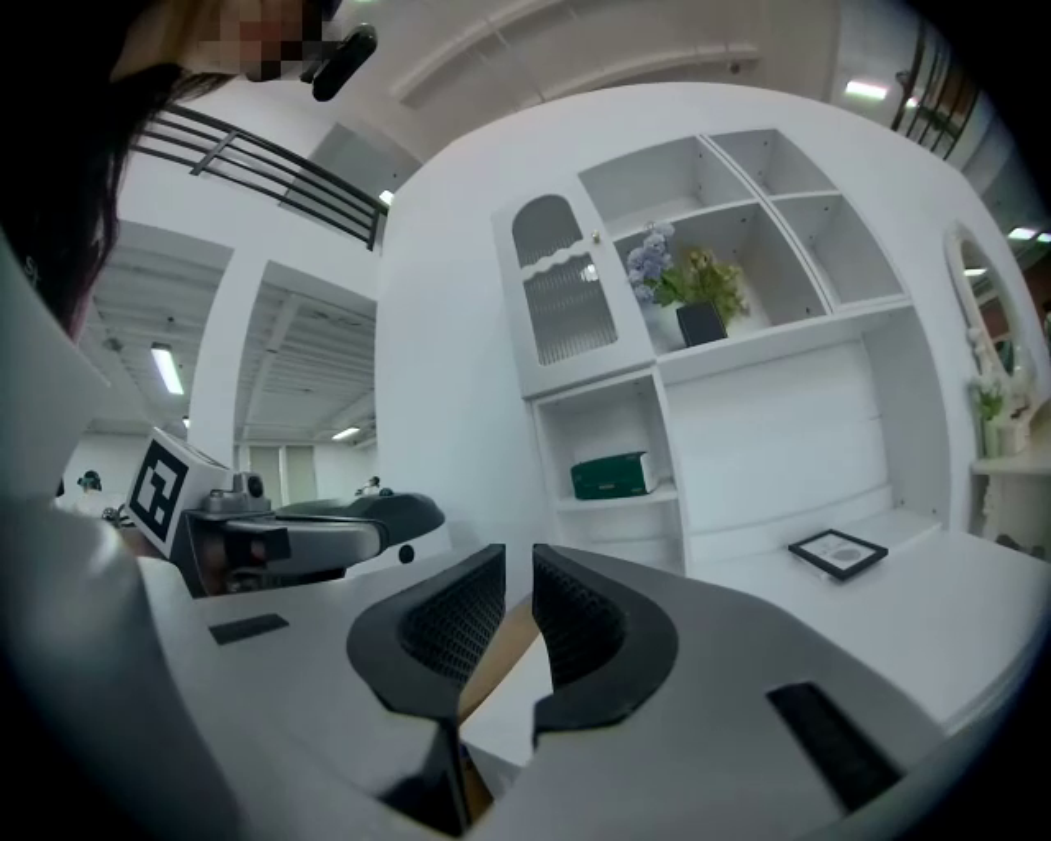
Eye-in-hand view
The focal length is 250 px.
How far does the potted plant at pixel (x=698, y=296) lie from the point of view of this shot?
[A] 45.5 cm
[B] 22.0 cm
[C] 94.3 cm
A
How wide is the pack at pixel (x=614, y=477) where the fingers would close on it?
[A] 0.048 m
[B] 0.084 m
B
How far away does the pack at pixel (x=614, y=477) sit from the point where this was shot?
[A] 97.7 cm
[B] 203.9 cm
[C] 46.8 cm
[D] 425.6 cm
C
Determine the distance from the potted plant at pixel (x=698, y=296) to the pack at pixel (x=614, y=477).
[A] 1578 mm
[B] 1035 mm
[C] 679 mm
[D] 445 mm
D
